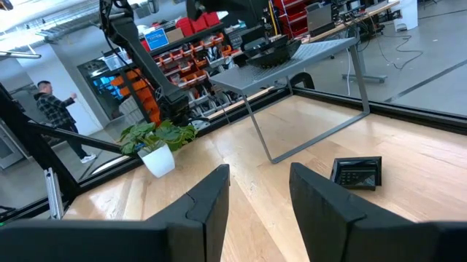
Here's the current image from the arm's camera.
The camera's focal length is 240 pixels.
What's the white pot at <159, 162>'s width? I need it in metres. approximately 0.06 metres
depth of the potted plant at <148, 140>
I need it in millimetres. approximately 555 millimetres
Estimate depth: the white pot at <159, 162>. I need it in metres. approximately 0.56 metres
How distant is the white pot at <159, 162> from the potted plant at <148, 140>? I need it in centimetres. approximately 6 centimetres
